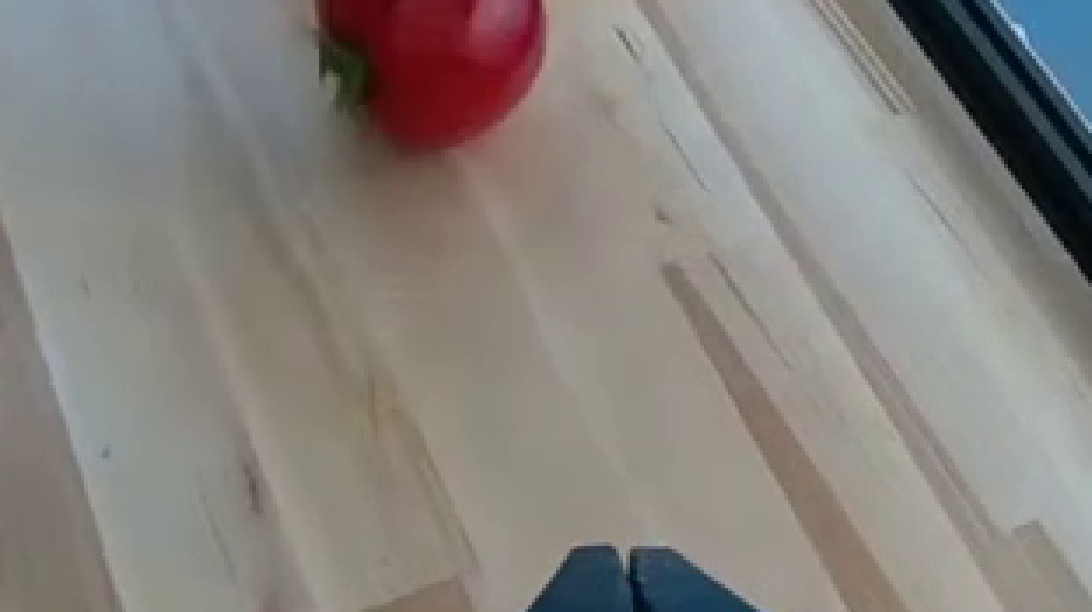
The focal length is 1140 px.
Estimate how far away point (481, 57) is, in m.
0.319
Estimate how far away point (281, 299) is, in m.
0.329
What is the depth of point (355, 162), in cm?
35.4
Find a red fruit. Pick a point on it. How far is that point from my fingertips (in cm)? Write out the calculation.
Where the fingertips would meet: pixel (646, 596), depth ≈ 10.9 cm
Red fruit: pixel (425, 8), depth ≈ 31.0 cm
Ahead = object depth - fingertip depth = 31.0 - 10.9 = 20.1 cm
Right of the fingertips ≈ -4.1 cm
Down from the fingertips ≈ -12.6 cm
Straight-line distance = √(ahead² + right² + down²) = √(20.1² + (-4.1)² + (-12.6)²) = 24.1 cm
